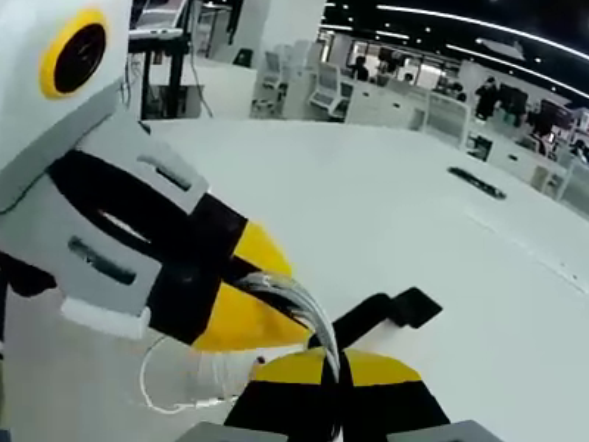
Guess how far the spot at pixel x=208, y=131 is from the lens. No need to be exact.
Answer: 557 millimetres
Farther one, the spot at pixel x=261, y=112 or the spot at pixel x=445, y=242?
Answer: The spot at pixel x=261, y=112
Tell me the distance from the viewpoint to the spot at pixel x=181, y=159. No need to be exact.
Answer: 133 millimetres
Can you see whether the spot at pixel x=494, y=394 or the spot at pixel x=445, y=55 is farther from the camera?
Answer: The spot at pixel x=445, y=55
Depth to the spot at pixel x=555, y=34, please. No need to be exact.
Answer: 2565 millimetres
